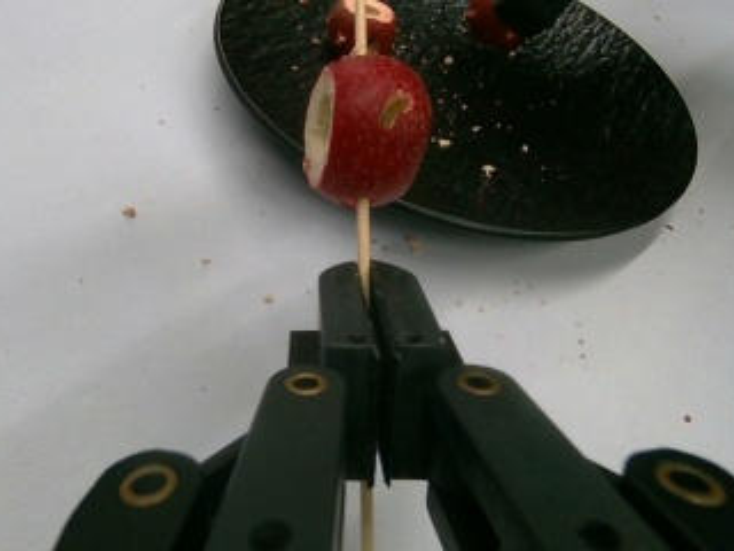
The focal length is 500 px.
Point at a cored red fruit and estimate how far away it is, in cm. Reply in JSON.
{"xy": [368, 118], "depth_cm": 8.1}
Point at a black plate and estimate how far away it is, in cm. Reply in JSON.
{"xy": [563, 113], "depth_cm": 22.3}
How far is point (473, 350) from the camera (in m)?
0.156
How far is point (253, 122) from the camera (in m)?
0.202
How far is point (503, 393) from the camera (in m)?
0.067
